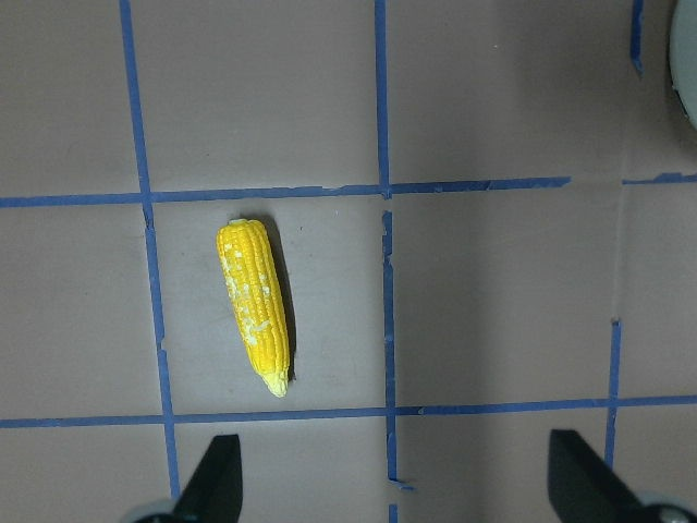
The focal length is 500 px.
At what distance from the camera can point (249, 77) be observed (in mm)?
480

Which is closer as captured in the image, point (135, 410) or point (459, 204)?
point (459, 204)

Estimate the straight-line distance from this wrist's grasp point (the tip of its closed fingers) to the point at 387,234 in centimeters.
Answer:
36.0

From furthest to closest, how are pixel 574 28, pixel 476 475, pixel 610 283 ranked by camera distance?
pixel 476 475
pixel 610 283
pixel 574 28

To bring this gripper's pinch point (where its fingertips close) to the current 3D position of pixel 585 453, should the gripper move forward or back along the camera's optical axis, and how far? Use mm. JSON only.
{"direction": "back", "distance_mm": 31}

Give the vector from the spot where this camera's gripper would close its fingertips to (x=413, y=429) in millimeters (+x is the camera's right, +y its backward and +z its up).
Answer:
(55, -387, -123)

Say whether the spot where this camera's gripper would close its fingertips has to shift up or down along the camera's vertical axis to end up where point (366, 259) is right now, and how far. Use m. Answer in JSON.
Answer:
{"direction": "up", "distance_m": 0.061}

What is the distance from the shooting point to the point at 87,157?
0.492 m

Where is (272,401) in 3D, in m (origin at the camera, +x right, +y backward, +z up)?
(-0.084, -0.541, -0.148)

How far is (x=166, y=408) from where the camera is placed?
1.775 ft

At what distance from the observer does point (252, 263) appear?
466 millimetres

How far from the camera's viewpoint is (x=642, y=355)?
53.3 centimetres

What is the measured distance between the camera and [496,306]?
0.523 meters

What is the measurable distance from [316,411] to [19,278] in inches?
13.19

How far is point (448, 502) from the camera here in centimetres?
56.3

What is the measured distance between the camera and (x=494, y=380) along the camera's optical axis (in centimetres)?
53.7

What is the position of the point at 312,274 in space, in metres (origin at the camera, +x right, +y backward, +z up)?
(-0.040, -0.516, -0.011)

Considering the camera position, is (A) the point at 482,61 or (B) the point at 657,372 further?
(B) the point at 657,372

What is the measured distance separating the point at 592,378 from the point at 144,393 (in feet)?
1.568

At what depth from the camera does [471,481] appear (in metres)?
0.558

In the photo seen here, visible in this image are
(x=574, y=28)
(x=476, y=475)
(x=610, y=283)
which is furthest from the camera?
(x=476, y=475)

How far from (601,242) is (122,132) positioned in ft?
1.597

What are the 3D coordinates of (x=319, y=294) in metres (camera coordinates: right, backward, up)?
(-0.033, -0.520, -0.032)

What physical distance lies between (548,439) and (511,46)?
0.409 meters

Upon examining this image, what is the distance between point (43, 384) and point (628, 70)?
672mm

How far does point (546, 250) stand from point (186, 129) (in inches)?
14.80

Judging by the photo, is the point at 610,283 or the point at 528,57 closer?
the point at 528,57
